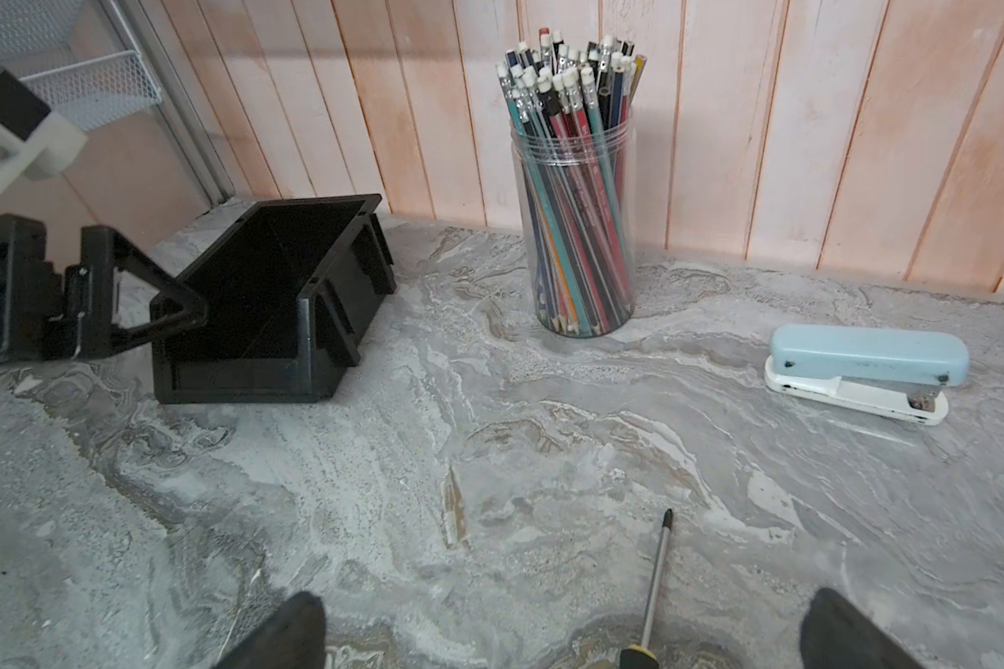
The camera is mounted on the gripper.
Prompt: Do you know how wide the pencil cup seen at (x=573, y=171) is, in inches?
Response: 3.0 inches

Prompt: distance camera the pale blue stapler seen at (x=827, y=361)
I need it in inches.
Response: 12.1 inches

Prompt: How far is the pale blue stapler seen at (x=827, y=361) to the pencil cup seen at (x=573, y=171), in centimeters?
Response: 19.5 centimeters

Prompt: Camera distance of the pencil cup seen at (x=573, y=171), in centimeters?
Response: 31.4 centimeters

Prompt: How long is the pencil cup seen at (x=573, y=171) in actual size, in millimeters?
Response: 143 millimeters

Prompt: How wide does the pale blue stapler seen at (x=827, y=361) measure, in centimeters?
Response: 5.0 centimeters

